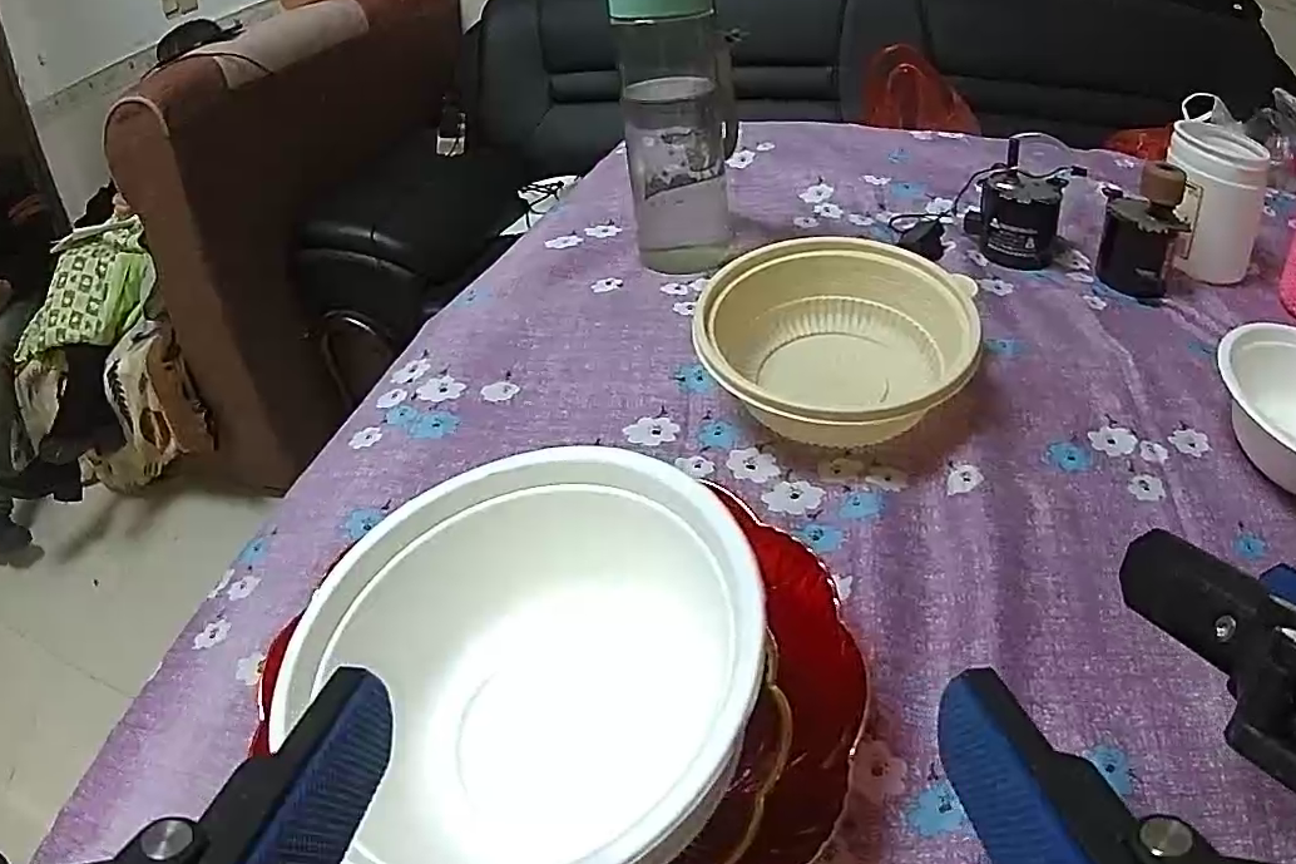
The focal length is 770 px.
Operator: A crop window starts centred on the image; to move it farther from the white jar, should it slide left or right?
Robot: Left
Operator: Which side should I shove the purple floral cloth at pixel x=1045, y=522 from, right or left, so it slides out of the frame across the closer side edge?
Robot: Left
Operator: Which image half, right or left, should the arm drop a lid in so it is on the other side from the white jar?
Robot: Left
